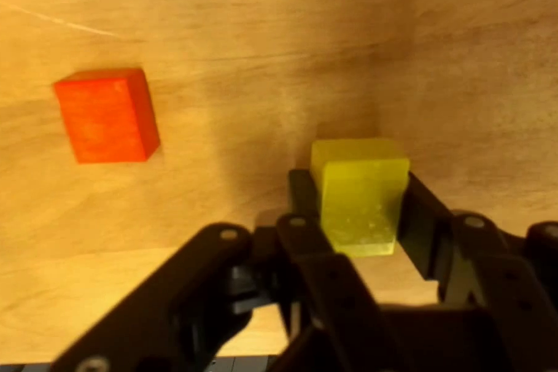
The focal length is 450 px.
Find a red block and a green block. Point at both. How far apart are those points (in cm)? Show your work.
Red block: at (104, 96), depth ≈ 16.1 cm
Green block: at (357, 166), depth ≈ 15.0 cm
Offset in the image plane ≈ 9.2 cm
Depth offset = 16.1 - 15.0 = 1.1 cm
Straight-line distance = √(offset in the image plane² + depth offset²) = √(9.2² + 1.1²) = 9.3 cm
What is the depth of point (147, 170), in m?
0.199
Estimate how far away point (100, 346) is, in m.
0.083
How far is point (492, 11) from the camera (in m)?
0.155
